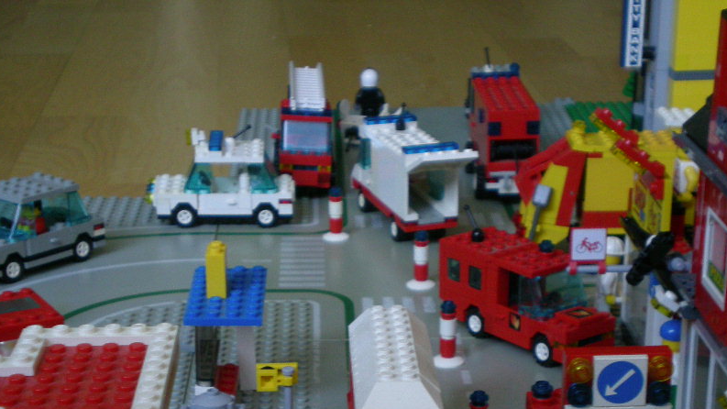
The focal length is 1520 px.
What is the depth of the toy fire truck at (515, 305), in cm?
73.6
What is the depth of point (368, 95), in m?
1.153
